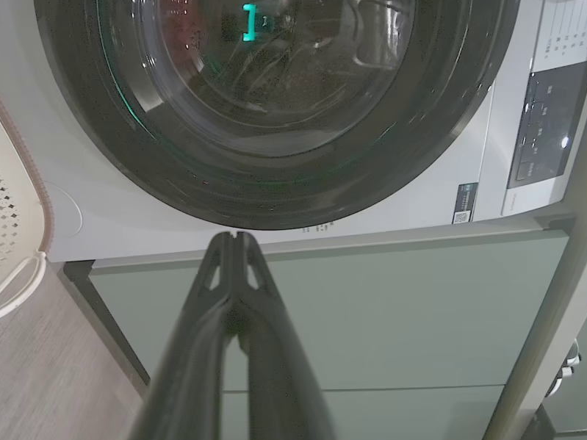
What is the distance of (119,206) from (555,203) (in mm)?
627

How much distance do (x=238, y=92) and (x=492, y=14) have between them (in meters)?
0.273

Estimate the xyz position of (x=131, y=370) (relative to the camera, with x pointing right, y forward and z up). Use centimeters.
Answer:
(-41.4, 90.2, -38.8)

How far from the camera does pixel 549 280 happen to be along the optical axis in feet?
2.041

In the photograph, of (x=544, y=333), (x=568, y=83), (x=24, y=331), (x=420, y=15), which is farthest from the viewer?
(x=544, y=333)

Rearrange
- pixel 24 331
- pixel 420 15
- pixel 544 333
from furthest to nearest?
pixel 544 333
pixel 24 331
pixel 420 15

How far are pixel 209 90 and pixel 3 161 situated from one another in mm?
281

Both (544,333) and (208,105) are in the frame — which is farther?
(544,333)

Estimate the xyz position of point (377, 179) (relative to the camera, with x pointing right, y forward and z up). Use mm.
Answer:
(100, 455, 50)

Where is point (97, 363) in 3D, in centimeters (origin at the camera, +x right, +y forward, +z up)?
(-43.4, 76.8, -32.0)

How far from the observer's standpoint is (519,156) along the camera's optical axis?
1.613ft

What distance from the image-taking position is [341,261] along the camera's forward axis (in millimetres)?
577

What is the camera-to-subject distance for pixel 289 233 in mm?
531

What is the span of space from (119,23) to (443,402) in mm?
923

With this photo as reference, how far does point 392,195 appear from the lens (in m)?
0.495

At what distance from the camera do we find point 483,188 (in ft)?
1.684

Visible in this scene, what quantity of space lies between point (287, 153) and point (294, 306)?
0.296 metres

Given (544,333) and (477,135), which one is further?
(544,333)

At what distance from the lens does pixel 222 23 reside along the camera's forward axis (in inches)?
15.50

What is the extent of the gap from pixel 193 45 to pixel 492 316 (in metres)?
0.640

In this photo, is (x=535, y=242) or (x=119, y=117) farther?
(x=535, y=242)

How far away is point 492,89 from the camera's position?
43.2 cm

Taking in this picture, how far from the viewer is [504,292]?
2.087 ft
